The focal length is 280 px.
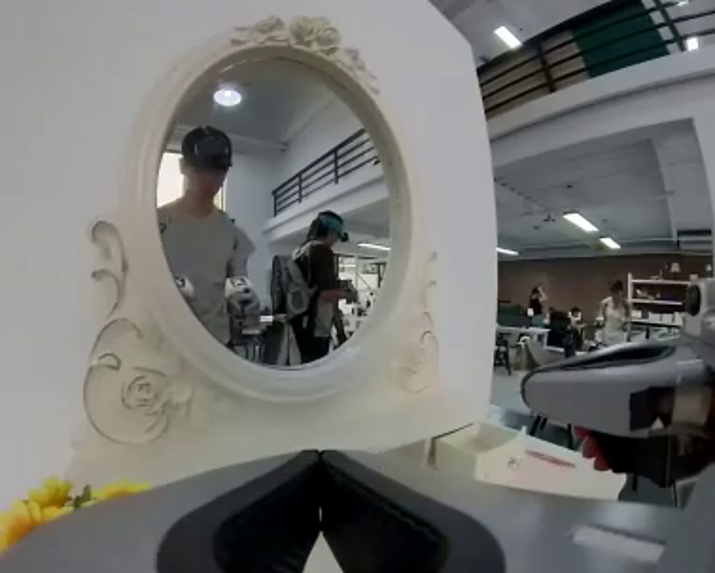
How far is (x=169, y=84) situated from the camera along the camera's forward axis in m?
0.312

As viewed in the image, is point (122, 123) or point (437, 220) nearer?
point (122, 123)

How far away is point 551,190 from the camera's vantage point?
11.177ft

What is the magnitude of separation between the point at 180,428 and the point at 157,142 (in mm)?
398

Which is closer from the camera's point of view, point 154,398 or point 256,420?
point 154,398

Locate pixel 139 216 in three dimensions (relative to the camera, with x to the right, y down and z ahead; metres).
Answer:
(-0.270, -0.095, 0.295)

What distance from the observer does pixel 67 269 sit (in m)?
0.245

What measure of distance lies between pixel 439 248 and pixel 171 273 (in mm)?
560

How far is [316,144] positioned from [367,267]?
25.4 centimetres

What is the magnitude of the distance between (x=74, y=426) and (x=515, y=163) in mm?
3373

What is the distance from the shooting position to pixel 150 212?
30.4cm

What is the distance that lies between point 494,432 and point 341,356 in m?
0.345

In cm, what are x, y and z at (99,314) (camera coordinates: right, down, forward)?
(-31.6, 2.9, 26.7)

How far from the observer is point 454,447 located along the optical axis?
44.3 centimetres

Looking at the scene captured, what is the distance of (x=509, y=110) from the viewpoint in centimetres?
243.5

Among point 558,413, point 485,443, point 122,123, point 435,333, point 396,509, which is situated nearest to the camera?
point 396,509

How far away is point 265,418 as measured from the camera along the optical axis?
40.3 centimetres

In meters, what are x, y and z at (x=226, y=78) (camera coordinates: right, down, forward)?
(-0.203, -0.351, 0.389)

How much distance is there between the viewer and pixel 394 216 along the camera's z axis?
1.959 feet

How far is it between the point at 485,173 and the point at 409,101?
0.363 m

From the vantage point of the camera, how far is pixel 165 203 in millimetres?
324

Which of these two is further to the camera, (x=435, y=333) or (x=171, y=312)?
(x=435, y=333)

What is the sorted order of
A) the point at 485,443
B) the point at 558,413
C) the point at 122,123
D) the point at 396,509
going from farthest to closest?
the point at 485,443
the point at 122,123
the point at 558,413
the point at 396,509
